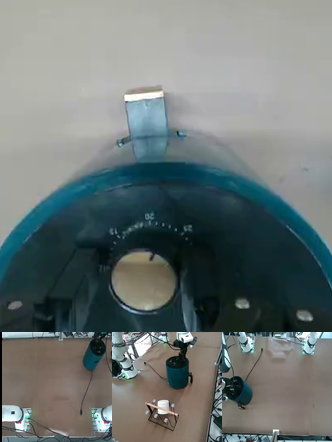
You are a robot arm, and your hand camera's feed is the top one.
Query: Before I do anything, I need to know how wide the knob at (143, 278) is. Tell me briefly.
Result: Measured across, the knob at (143, 278) comes to 29mm.
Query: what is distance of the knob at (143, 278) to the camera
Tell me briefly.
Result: The knob at (143, 278) appears at a camera distance of 148mm.
